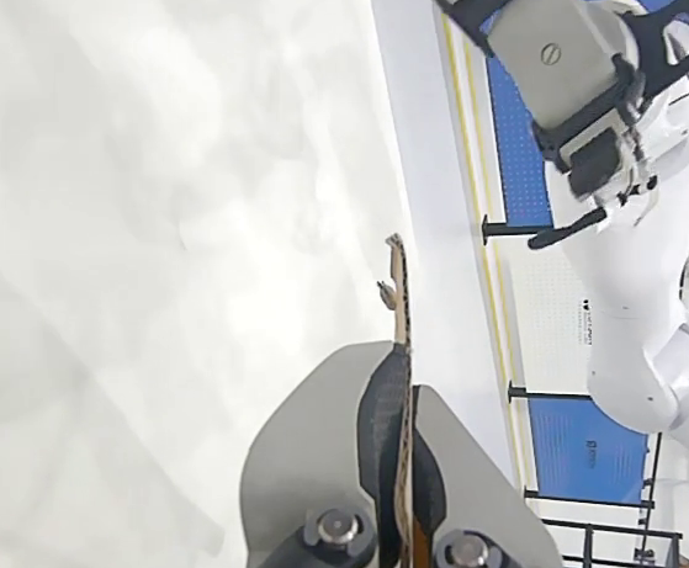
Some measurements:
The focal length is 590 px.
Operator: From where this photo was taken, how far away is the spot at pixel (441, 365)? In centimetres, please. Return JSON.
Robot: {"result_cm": 283.5}
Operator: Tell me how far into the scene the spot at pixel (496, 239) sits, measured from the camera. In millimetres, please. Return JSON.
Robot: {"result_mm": 3775}
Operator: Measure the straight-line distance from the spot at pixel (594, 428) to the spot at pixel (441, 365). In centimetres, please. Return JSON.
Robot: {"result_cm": 154.6}
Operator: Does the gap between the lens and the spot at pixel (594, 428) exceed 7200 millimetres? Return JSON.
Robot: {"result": false}
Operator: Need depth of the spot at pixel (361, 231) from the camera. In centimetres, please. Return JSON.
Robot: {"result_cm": 55.9}
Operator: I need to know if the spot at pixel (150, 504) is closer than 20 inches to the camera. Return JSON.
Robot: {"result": true}
